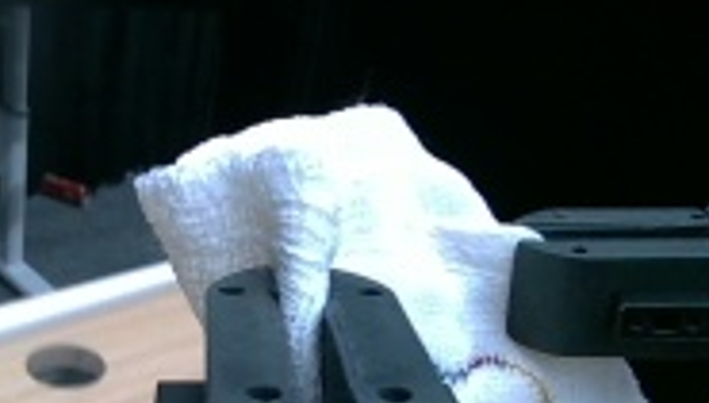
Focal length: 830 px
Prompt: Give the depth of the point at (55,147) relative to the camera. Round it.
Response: 230 centimeters.

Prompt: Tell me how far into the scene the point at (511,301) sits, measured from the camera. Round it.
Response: 18 centimeters.

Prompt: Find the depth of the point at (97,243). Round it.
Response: 210 centimeters.

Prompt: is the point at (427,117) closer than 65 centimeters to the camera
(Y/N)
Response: N.

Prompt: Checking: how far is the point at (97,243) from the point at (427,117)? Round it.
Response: 101 centimeters.

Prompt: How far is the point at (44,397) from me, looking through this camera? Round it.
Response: 46 centimeters.

